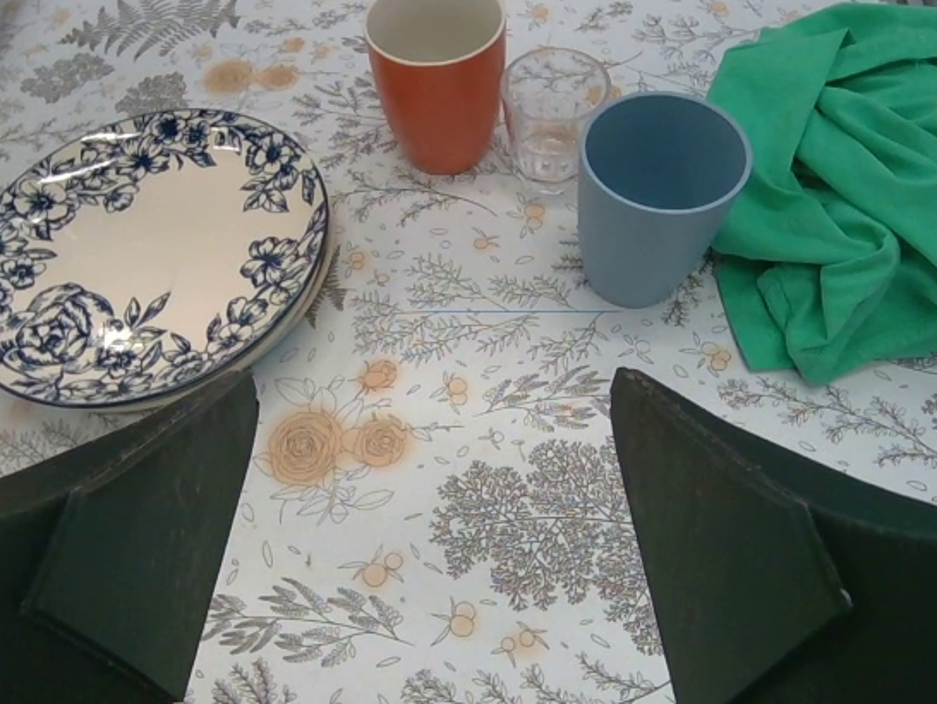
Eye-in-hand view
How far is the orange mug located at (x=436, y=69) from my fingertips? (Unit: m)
0.256
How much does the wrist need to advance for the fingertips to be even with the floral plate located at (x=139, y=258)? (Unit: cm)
19.3
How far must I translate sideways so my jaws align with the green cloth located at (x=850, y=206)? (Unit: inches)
right: 8.2
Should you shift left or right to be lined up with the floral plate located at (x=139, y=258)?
left
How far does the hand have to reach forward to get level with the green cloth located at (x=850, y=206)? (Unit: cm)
17.1
